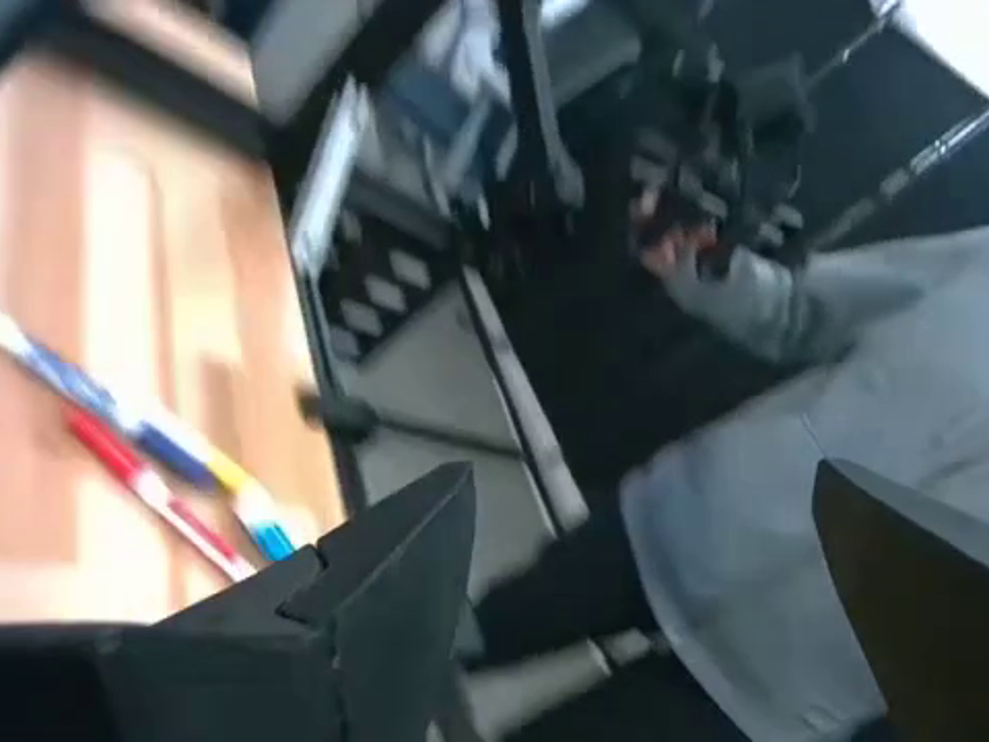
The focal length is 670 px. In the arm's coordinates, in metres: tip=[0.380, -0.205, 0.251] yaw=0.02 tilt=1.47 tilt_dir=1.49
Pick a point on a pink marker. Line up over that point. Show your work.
Pink marker: at (114, 452)
Where the gripper would land: below the image
Offset right in the image ≈ -0.091 m
Offset up in the image ≈ 0.173 m
Image right, in the arm's axes = (cos(yaw), sin(yaw)) = (cos(0.02), sin(0.02)) = (1.000, 0.020)
Image up, in the arm's axes = (-sin(yaw), cos(yaw)) = (-0.020, 1.000)
Move = offset right · image right + offset up · image up = -0.091 · (1.000, 0.020) + 0.173 · (-0.020, 1.000) = (-0.094, 0.171) m
New position = tip + move = (0.380, -0.205) + (-0.094, 0.171) = (0.286, -0.034) m
Distance to move = √((-0.094)² + 0.171²) = 0.195 m
Lined up before the move (within 0.02 m)? 0.195 ≥ 0.02, so no
